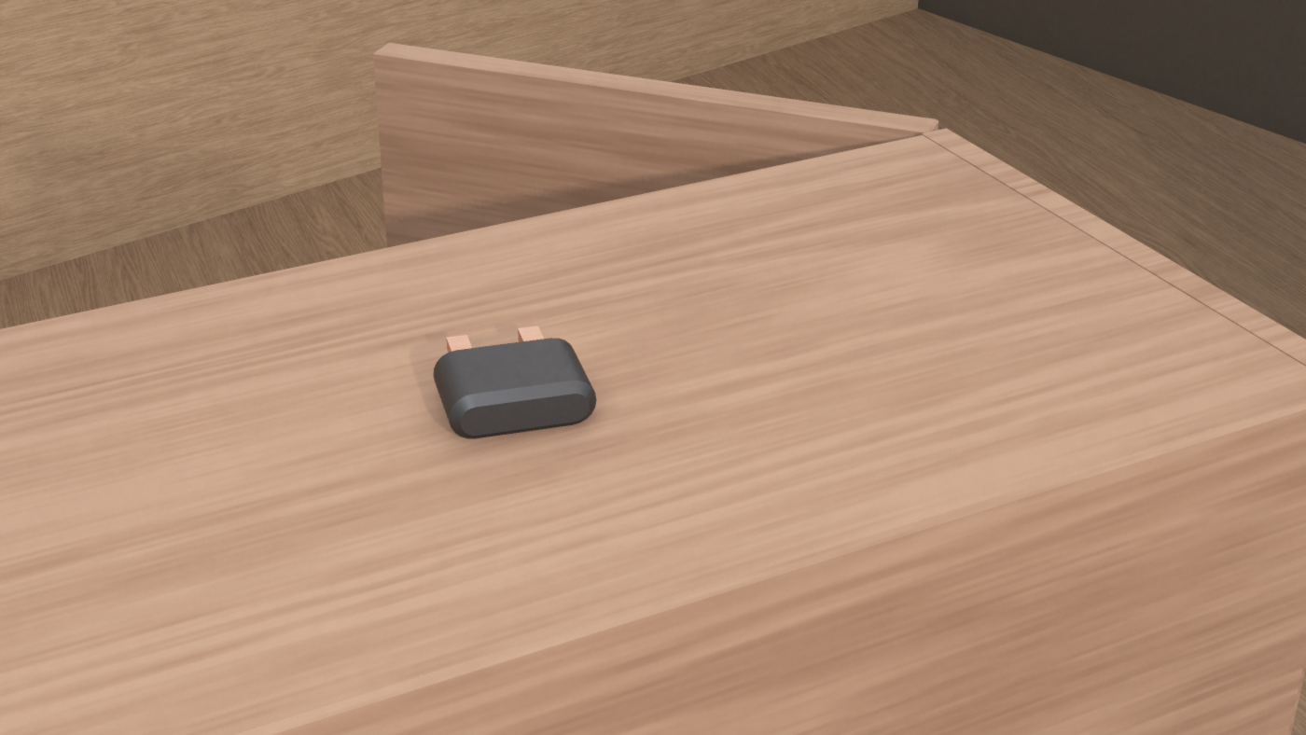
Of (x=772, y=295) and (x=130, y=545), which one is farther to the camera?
(x=772, y=295)

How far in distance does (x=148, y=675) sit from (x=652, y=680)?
4.83 inches

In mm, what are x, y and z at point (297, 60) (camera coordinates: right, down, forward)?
(-709, -613, 3684)

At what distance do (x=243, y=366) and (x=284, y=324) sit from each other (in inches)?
1.10

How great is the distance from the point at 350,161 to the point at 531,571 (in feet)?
11.413

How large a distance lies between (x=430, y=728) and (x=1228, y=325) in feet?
0.971

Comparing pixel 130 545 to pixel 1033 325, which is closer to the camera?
pixel 130 545

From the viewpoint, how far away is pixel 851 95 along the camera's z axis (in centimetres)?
429.6

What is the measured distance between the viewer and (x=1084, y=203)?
3782 mm

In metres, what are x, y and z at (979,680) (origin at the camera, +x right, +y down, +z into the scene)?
(0.093, 0.089, 0.528)

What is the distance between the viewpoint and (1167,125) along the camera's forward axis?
4150mm

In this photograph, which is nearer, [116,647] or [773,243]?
[116,647]

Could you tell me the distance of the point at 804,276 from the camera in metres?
0.616

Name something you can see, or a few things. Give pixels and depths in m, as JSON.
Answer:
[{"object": "plug", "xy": [512, 385], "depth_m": 0.522}]

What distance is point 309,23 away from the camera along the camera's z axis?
3669mm

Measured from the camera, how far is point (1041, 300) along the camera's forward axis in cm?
60.1

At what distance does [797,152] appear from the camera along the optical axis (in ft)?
2.460

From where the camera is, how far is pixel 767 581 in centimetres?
46.9
